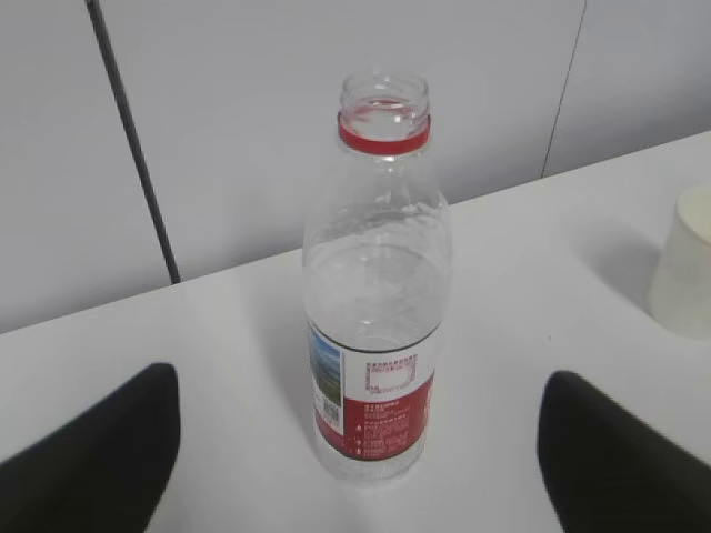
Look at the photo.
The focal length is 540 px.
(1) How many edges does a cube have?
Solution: It has twelve edges
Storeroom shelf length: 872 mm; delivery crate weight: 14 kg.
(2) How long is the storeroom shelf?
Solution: The storeroom shelf is 872 mm long.
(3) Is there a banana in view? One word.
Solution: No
(4) Distance of the bottle at pixel <378, 322> from the lens, in inches? Don't use digits.
Solution: eight inches
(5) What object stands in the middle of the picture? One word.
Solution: Bottle
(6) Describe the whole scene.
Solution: A clear, uncapped plastic bottle with a red ring at its neck and a colourful label stands on a white surface in front of a pale grey panelled wall. A white, rounded object is partly visible at the right edge. Two dark, blurry gripper fingers reach in from the lower left and right.
